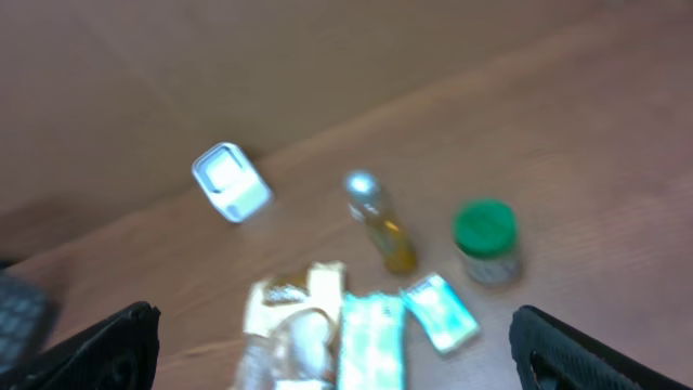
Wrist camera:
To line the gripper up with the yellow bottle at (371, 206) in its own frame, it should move 2.8 cm right and 9.6 cm down.
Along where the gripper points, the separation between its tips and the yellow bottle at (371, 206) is 26.2 cm.
